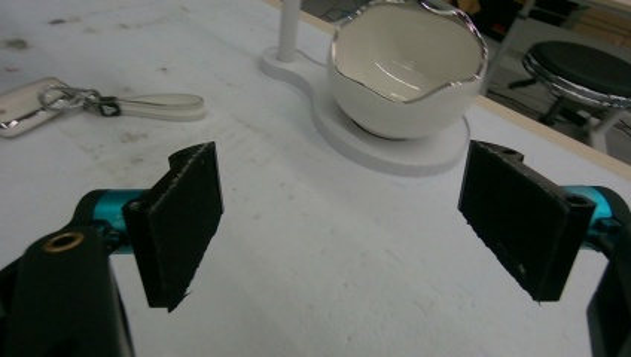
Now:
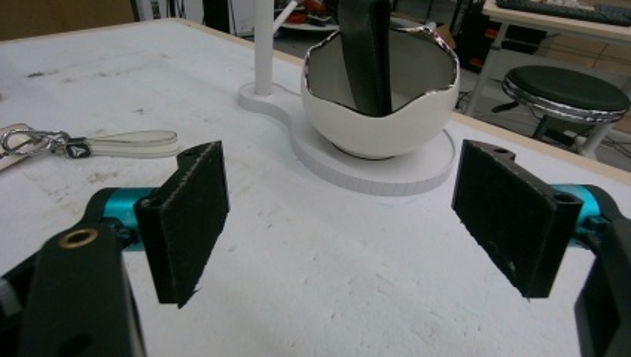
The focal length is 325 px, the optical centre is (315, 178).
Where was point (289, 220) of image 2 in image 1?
[309, 193]
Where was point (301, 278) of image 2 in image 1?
[319, 249]
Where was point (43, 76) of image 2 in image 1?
[65, 24]
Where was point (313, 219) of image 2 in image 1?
[331, 193]
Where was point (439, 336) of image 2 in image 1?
[437, 309]
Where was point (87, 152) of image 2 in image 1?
[117, 111]
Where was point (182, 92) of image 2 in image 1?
[204, 52]
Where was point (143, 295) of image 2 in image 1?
hidden
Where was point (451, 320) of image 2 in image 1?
[449, 296]
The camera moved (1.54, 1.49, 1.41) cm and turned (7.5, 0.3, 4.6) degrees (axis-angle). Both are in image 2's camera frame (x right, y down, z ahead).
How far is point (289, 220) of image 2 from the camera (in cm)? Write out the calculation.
In image 1: (309, 193)
Lens distortion: small
Without the rotation = (309, 193) rotated by (-7.5, -0.3, -4.6) degrees = (310, 237)
Parallax in x = 310 - 289 = 21 px
Pixels from centre = 310 - 315 = -5 px
Depth = (focal length * move right - pixels from centre * move ahead) / parallax = (325 * 1.54 - (-5) * 1.41) / 21 = (500.5 - (-7.05)) / 21 = 507.55 / 21 = 24.2 cm
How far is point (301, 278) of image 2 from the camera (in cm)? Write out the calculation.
In image 1: (319, 249)
Lens distortion: small
Without the rotation = (319, 249) rotated by (-7.5, -0.3, -4.6) degrees = (325, 295)
Parallax in x = 325 - 301 = 24 px
Pixels from centre = 325 - 315 = 10 px
Depth = (focal length * move right - pixels from centre * move ahead) / parallax = (325 * 1.54 - 10 * 1.41) / 24 = (500.5 - 14.1) / 24 = 486.4 / 24 = 20.3 cm
